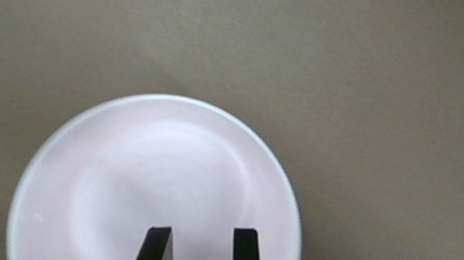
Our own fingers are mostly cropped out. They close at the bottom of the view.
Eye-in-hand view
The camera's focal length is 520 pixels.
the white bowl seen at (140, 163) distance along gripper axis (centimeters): 8.1
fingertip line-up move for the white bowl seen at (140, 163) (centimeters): 3.4 left, then 0.8 up
